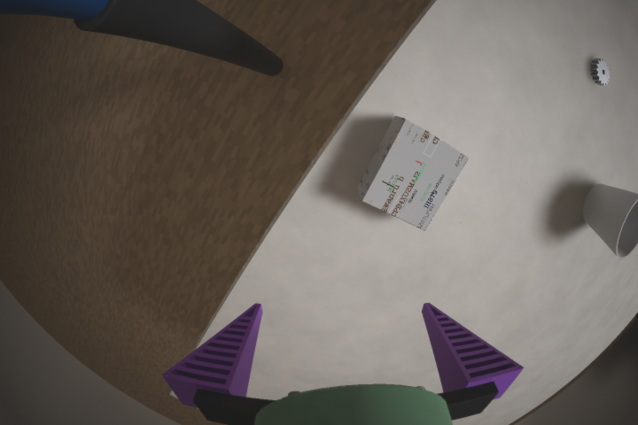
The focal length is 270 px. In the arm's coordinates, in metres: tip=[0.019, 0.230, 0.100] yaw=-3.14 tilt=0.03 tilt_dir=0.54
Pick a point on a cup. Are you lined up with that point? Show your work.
Cup: pixel (612, 214)
Going straight down, the gripper lands at: (339, 205)
Error right in the image ≈ 0.316 m
Error up in the image ≈ 0.023 m, ignoring height (the point only appears below the landing spot because of the viewpoint)
Image right, in the arm's axes = (cos(yaw), sin(yaw)) = (cos(-3.14), sin(-3.14)) = (-1.000, -0.002)
Image up, in the arm's axes = (-sin(yaw), cos(yaw)) = (0.002, -1.000)
Move = error right × image right + error up × image up = 0.316 × (-1.000, -0.002) + 0.023 × (0.002, -1.000) = (-0.316, -0.024) m
Goal = tip + move = (0.019, 0.230) + (-0.316, -0.024) = (-0.297, 0.206) m
Distance to move = √((-0.316)² + (-0.024)²) = 0.317 m
Lined up (within 0.02 m)? 0.317 ≥ 0.02, so no
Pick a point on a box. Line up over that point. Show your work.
Box: pixel (411, 173)
Going straight down, the gripper lands at: (339, 205)
Error right in the image ≈ 0.054 m
Error up in the image ≈ 0.042 m
Image right, in the arm's axes = (cos(yaw), sin(yaw)) = (cos(-3.14), sin(-3.14)) = (-1.000, -0.002)
Image up, in the arm's axes = (-sin(yaw), cos(yaw)) = (0.002, -1.000)
Move = error right × image right + error up × image up = 0.054 × (-1.000, -0.002) + 0.042 × (0.002, -1.000) = (-0.054, -0.042) m
Goal = tip + move = (0.019, 0.230) + (-0.054, -0.042) = (-0.035, 0.188) m
Distance to move = √((-0.054)² + (-0.042)²) = 0.068 m
Lined up before the move (within 0.02 m)? 0.068 ≥ 0.02, so no
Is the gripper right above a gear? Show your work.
Gear: pixel (594, 74)
Going straight down, the gripper lands at: (339, 205)
Error right in the image ≈ 0.293 m
Error up in the image ≈ 0.175 m
Image right, in the arm's axes = (cos(yaw), sin(yaw)) = (cos(-3.14), sin(-3.14)) = (-1.000, -0.002)
Image up, in the arm's axes = (-sin(yaw), cos(yaw)) = (0.002, -1.000)
Move = error right × image right + error up × image up = 0.293 × (-1.000, -0.002) + 0.175 × (0.002, -1.000) = (-0.293, -0.176) m
Goal = tip + move = (0.019, 0.230) + (-0.293, -0.176) = (-0.274, 0.054) m
Distance to move = √((-0.293)² + (-0.176)²) = 0.342 m
Lined up (within 0.02 m)? 0.342 ≥ 0.02, so no
